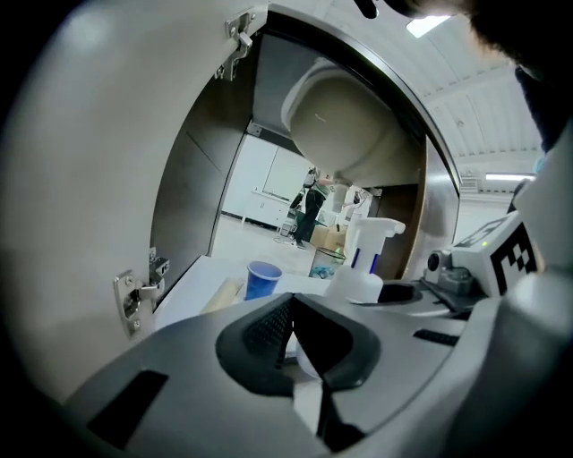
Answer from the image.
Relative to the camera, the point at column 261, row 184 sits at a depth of 3.49 m.
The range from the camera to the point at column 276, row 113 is 0.38 m.
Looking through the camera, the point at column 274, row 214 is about 3.10 m away.
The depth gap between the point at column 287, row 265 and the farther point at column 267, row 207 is 1.83 m.
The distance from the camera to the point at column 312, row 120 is 0.29 m.
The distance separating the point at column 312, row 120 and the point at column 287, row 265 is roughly 1.12 m.
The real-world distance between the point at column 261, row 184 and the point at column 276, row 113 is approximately 3.27 m.
